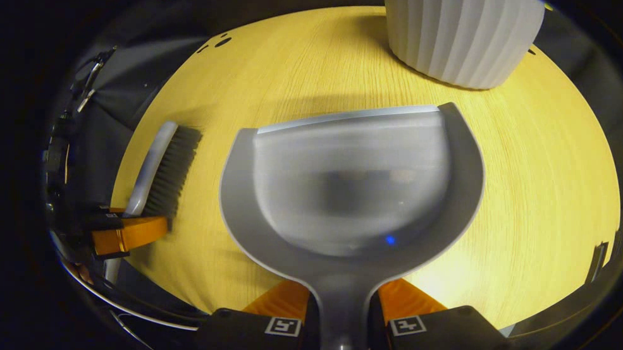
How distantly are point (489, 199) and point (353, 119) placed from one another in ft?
0.49

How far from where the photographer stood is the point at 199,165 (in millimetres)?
238

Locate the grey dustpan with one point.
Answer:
(351, 187)

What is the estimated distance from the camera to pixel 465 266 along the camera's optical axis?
0.12 meters

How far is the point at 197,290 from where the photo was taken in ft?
0.60

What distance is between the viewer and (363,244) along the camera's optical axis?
0.444ft

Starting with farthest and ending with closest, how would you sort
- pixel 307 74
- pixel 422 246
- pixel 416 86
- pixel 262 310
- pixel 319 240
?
pixel 307 74 > pixel 416 86 > pixel 319 240 > pixel 422 246 > pixel 262 310

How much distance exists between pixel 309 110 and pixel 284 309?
211mm

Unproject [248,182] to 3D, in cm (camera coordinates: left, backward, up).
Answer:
(5.6, -17.3, -0.7)

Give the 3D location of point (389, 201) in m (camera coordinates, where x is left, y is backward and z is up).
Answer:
(-0.058, -0.142, -0.022)

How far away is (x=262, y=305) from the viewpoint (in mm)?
84

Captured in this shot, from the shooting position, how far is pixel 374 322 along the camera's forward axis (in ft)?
0.21

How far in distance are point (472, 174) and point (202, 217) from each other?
0.872ft

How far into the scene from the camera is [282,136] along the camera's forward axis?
0.603ft

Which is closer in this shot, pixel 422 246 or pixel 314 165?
pixel 422 246

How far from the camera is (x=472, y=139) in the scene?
0.11 metres

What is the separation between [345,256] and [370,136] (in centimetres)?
10.8

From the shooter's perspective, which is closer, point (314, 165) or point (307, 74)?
point (314, 165)
